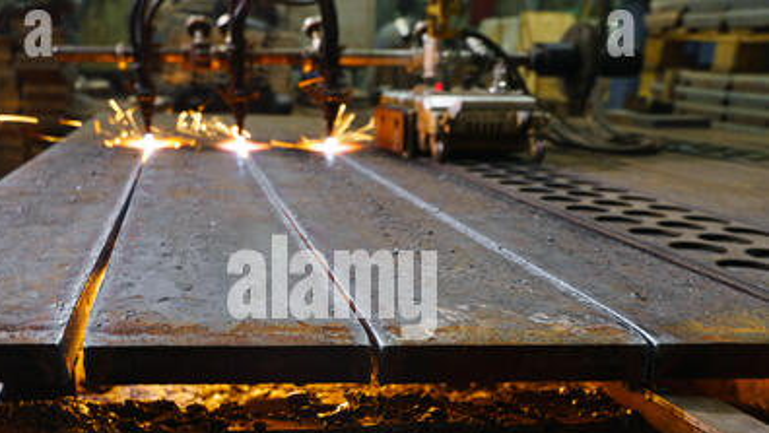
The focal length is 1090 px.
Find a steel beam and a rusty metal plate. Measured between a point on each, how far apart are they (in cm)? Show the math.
Steel beam: pixel (197, 284), depth ≈ 99.8 cm
Rusty metal plate: pixel (468, 284), depth ≈ 101.2 cm
Gap across the image ≈ 25.2 cm
Depth gap = 101.2 - 99.8 = 1.4 cm
Total distance = √(gap across the image² + depth gap²) = √(25.2² + 1.4²) = 25.2 cm
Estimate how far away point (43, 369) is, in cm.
84.6
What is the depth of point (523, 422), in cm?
104.3
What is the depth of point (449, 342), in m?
0.868
